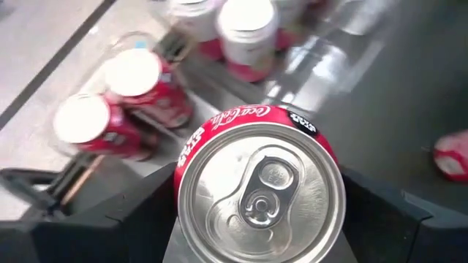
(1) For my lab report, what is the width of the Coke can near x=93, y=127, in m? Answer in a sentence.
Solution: The real width of the Coke can near x=93, y=127 is roughly 0.054 m.
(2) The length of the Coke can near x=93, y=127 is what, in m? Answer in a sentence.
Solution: The estimate for the length of the Coke can near x=93, y=127 is 0.122 m.
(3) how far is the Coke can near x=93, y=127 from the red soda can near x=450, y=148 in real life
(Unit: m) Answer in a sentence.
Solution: The actual distance between the red soda can near x=450, y=148 and the Coke can near x=93, y=127 is close to 0.410 m.
